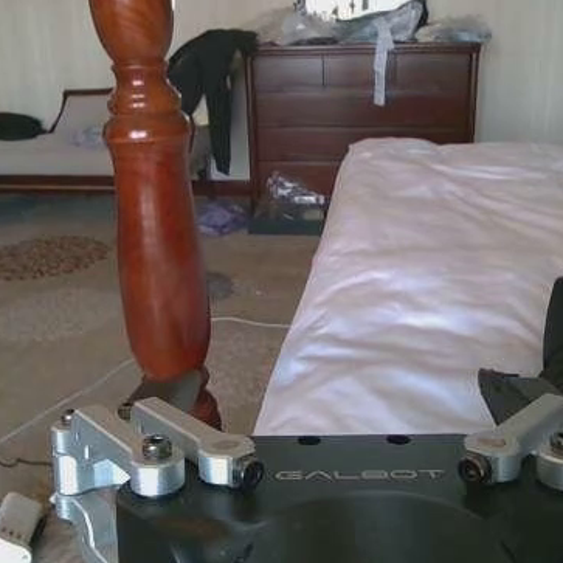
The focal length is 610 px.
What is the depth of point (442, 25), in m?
3.012
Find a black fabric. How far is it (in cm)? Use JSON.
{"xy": [200, 64], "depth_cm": 278.2}
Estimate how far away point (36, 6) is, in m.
3.575
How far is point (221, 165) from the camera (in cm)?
290.3
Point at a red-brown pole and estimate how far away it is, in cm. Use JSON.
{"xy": [162, 276], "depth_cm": 65.0}
